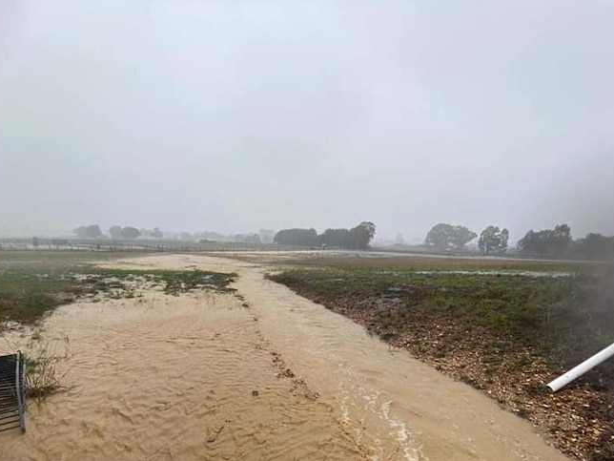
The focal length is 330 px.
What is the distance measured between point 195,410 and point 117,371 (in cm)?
254

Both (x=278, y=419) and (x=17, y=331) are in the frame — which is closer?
(x=278, y=419)

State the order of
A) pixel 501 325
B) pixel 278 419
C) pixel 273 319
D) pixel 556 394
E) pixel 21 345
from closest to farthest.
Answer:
pixel 278 419, pixel 556 394, pixel 21 345, pixel 501 325, pixel 273 319

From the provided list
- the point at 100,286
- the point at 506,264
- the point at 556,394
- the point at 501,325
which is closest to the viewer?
the point at 556,394

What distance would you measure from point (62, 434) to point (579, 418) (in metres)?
7.72

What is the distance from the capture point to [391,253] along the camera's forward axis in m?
79.4

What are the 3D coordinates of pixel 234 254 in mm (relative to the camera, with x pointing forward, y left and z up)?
(58622, 13391, -4365)

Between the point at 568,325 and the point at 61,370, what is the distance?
11600 millimetres

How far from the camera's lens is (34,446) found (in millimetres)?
4091

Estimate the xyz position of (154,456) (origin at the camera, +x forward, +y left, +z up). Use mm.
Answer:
(4120, 1973, -2918)

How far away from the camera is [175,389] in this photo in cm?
599

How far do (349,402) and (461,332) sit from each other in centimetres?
510

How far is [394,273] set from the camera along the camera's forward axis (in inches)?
927

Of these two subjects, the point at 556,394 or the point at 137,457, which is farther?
the point at 556,394

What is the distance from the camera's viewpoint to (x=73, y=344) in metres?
8.08

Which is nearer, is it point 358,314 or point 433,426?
point 433,426

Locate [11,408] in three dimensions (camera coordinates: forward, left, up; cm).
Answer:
(486, 460, -276)

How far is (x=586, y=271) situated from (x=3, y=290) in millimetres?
23769

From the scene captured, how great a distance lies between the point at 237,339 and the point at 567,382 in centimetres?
749

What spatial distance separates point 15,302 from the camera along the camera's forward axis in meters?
11.7

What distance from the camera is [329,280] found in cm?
2032

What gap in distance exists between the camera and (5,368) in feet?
19.9

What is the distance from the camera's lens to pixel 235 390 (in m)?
6.07
